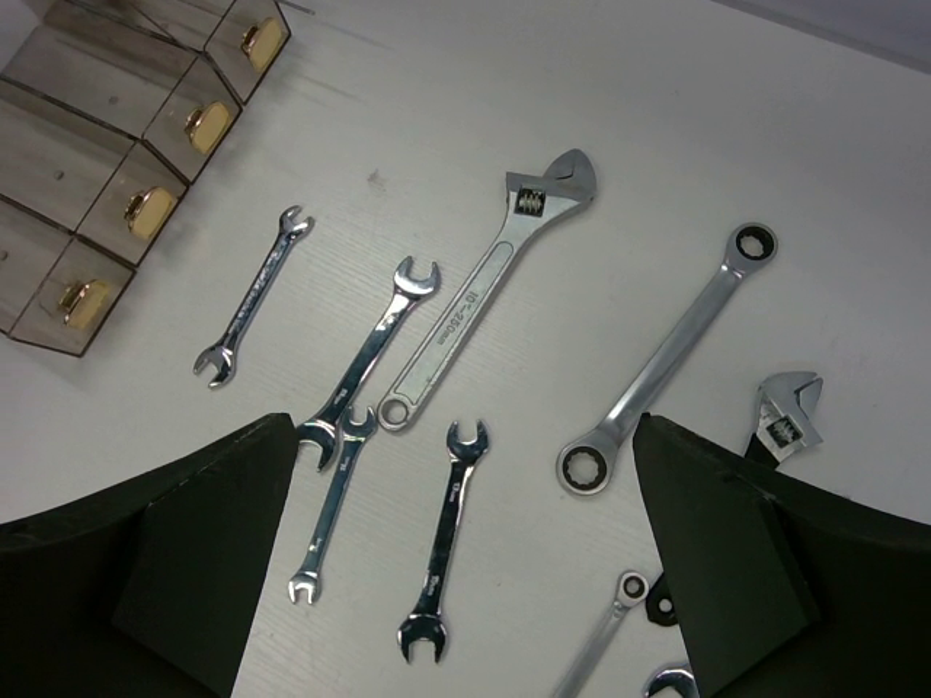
I need to move sideways to line up with the long adjustable wrench at 488,284, and the move is 18 mm to the right.
I need to move sideways to line up with the black-handled wrench at 786,422, and the move is 210 mm to the right.
Counting only the direction the gripper points, the black-handled wrench at 786,422 is ahead of the jaw tips by 124 mm.
